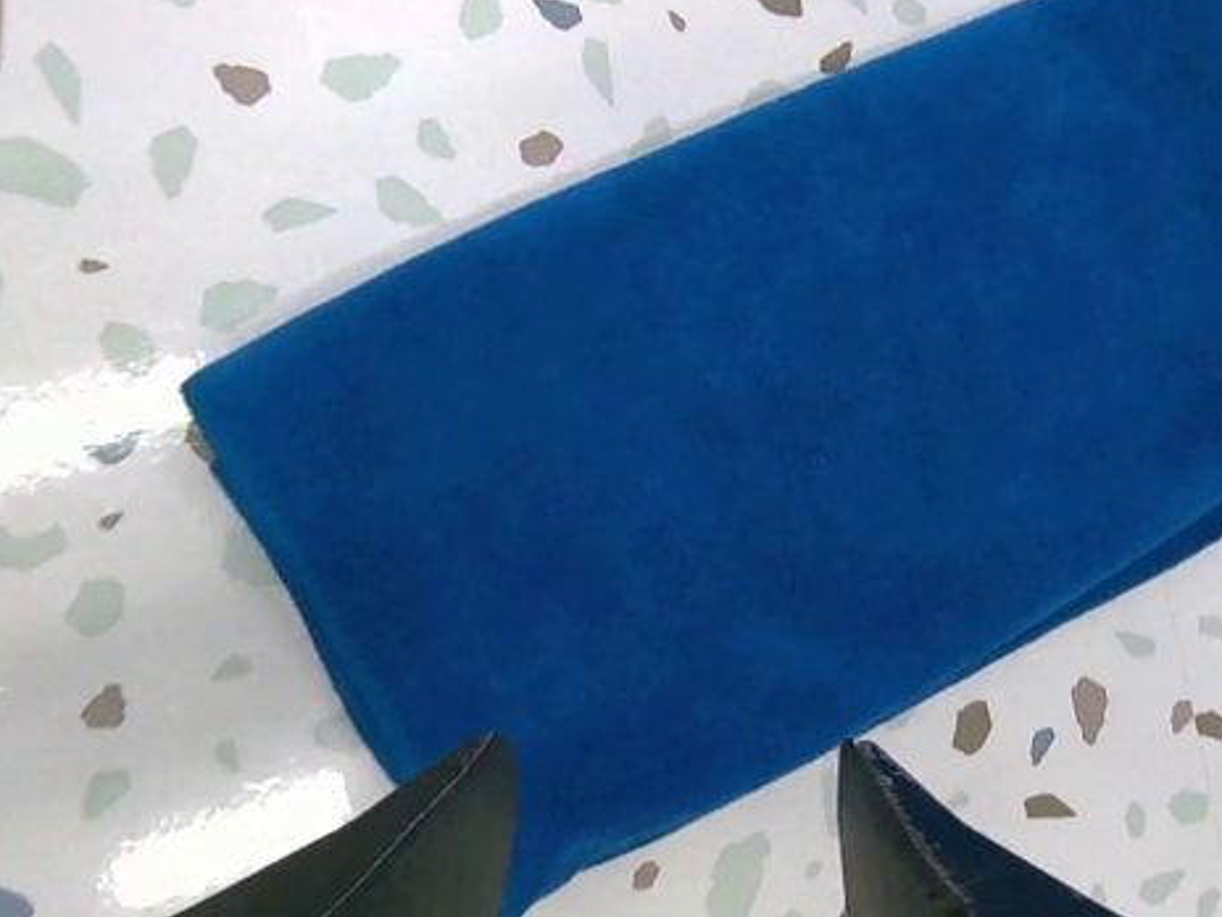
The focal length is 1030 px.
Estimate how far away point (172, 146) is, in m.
0.223
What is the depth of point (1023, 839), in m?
0.308
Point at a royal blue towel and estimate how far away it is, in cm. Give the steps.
Position in the image: (715, 454)
Edges: (730, 121), (1012, 646)
Size in pixels = sqrt((1012 - 730)**2 + (646 - 121)**2) = 596 px
Real size ~ 15.4 cm
Depth = focal length * real size / size in pixels = 1030 * 15.4 / 596 = 26.6 cm
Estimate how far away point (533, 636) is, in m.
0.250
